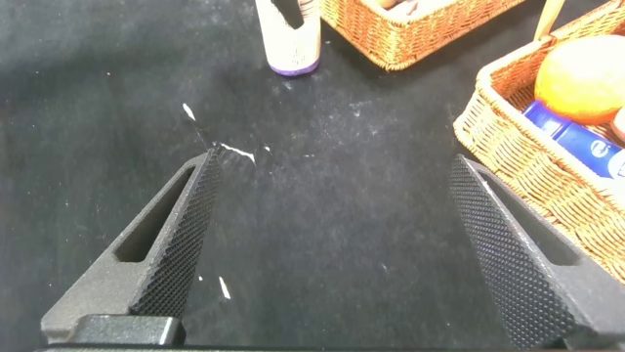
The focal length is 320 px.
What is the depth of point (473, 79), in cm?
36.5
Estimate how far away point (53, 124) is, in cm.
37.3
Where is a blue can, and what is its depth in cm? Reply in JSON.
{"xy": [591, 148], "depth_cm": 24.6}
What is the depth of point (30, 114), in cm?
38.3
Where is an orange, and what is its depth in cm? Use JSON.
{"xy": [580, 79], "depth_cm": 25.7}
